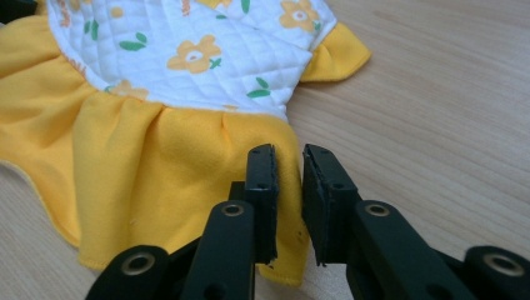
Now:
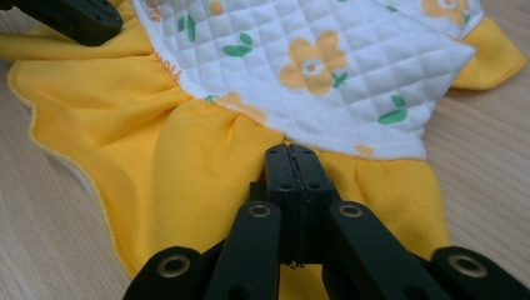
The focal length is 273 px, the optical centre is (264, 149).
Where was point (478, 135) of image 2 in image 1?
[334, 116]
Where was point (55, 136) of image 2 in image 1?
out of view
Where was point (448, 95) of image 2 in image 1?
[314, 88]
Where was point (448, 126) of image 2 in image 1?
[311, 113]
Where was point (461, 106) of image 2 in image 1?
[323, 95]
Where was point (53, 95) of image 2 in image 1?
out of view
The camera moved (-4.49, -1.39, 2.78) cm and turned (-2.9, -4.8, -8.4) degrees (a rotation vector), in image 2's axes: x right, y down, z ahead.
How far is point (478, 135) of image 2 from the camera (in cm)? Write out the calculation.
Same point in image 1: (334, 116)
Lens distortion: small
With the camera's turn undone = (334, 116) rotated by (2.9, 4.8, 8.4) degrees = (365, 114)
Shift in x = 365 - 478 = -113 px
Pixels from centre = 365 - 264 = 101 px
Depth = (focal length * move right - pixels from centre * move ahead) / shift = (273 * (-4.49) - 101 * 2.78) / (-113) = (-1225.77 - 280.78) / (-113) = -1506.55 / (-113) = 13.3 cm
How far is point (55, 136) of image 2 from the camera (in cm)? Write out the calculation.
Same point in image 1: out of view, so can't triangulate
Depth by eye ~ 11.0 cm
